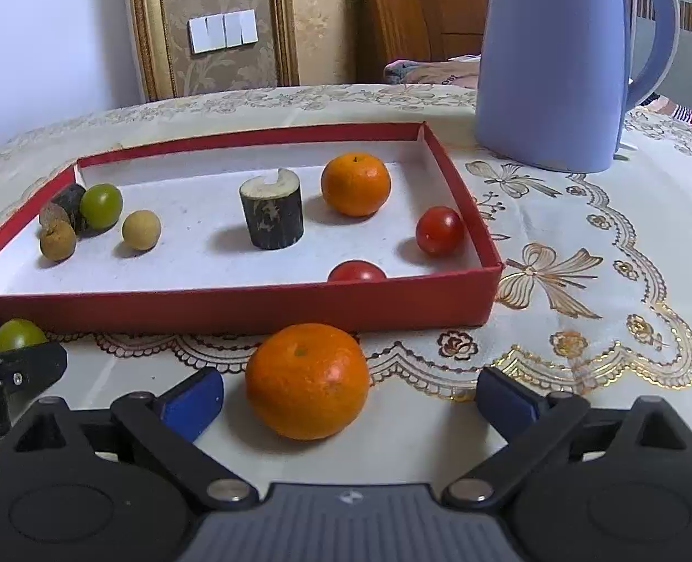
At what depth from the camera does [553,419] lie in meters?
0.077

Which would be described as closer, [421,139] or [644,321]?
[644,321]

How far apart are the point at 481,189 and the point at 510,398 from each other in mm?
211

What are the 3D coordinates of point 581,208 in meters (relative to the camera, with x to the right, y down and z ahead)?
(0.172, -0.052, 0.262)

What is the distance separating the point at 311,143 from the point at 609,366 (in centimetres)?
26.2

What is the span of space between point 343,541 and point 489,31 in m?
0.402

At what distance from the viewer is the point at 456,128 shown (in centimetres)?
40.3

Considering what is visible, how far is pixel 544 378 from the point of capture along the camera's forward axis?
15.6cm

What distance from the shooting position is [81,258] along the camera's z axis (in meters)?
0.244

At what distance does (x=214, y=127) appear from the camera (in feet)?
1.446

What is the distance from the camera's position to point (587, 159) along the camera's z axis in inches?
12.30

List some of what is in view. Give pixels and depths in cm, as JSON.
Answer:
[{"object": "lavender kettle", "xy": [550, 47], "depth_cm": 27.0}, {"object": "red tray", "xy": [229, 305], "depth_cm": 16.8}, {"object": "embroidered cream tablecloth", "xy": [611, 263], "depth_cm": 21.1}]

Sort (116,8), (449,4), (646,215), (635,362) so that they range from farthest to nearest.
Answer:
(449,4) → (116,8) → (646,215) → (635,362)

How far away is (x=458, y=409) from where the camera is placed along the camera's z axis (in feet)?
0.494

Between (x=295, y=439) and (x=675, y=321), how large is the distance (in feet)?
0.661

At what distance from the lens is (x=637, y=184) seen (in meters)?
0.297

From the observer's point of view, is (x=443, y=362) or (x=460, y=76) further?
(x=460, y=76)

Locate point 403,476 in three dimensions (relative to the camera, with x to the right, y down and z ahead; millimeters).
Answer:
(20, 67, 130)
